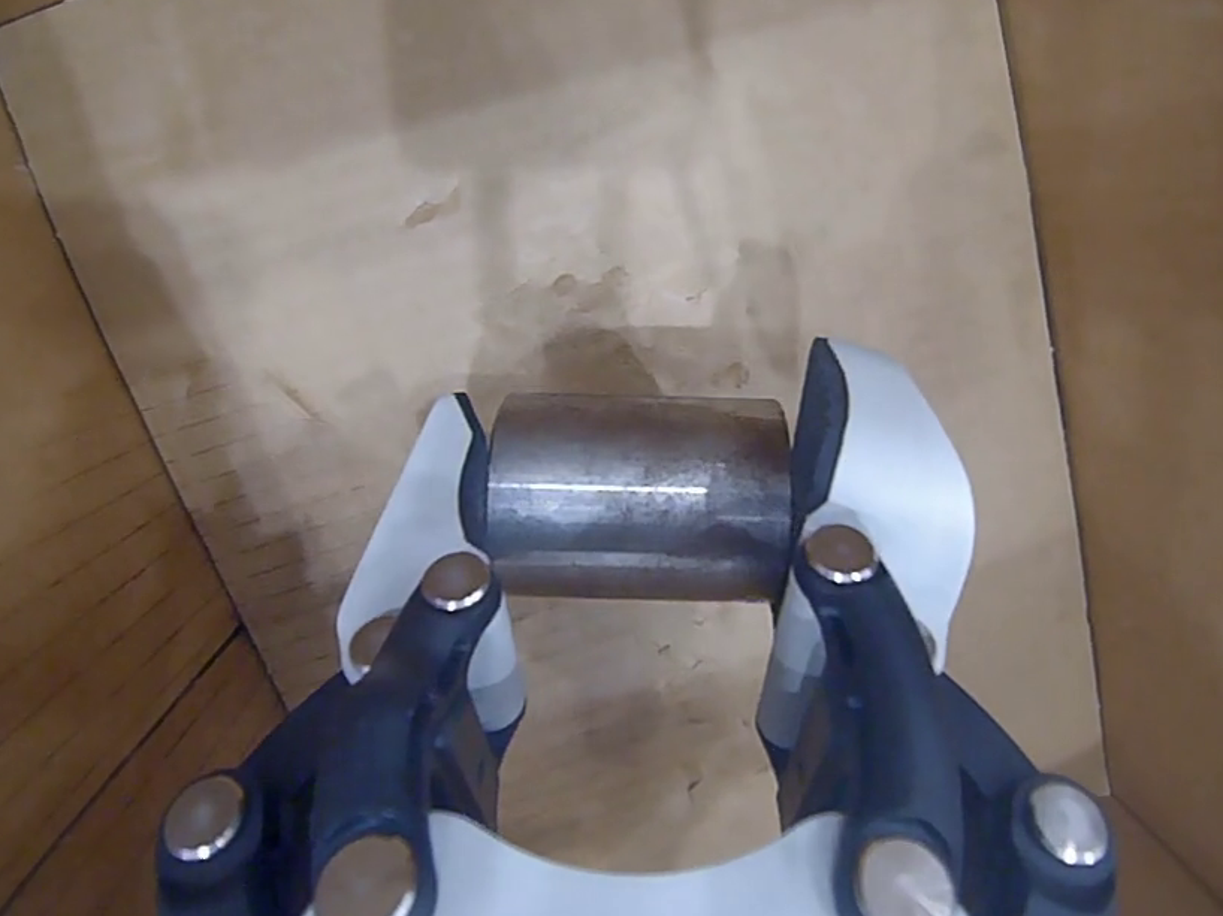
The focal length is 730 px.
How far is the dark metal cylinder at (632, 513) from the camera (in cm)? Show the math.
Physical size ≈ 3.2 cm
Edge pixels: (630, 600), (635, 398)
Apparent size = √((635 − 630)² + (600 − 398)²) = 202 px
Distance = focal length × physical size ÷ apparent size = 730 × 3.2 ÷ 202 = 11.6 cm
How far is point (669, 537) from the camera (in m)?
0.111
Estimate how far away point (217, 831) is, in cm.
6.6
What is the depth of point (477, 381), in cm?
17.3
